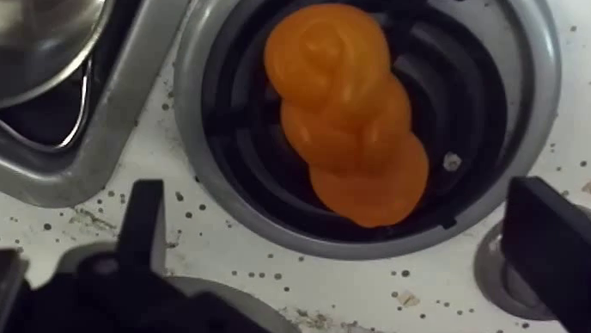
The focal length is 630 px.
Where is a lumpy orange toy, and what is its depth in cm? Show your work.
Position in the image: (346, 113)
Edges: (304, 8), (388, 224)
Size in the image = √((388 - 304)² + (224 - 8)²) = 232 px
Actual size ≈ 7.7 cm
Depth = focal length · actual size / size in the image = 630 · 7.7 / 232 = 20.9 cm
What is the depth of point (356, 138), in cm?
19.9
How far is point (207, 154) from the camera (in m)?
0.236
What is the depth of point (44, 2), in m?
0.234
